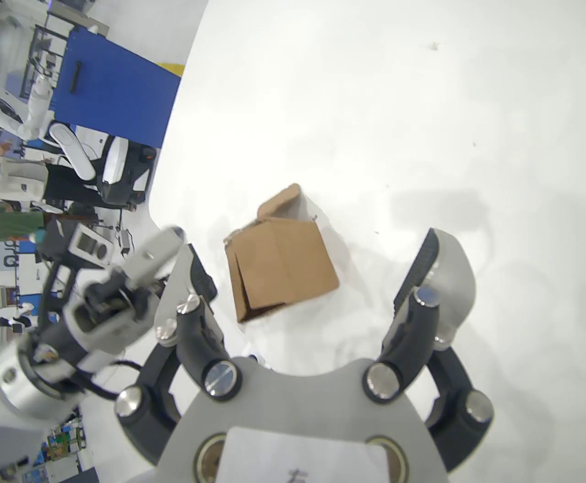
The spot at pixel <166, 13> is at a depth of 2215 mm.
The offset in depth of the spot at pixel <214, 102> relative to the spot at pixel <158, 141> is -804 mm.
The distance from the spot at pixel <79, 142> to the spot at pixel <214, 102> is 2378 mm.
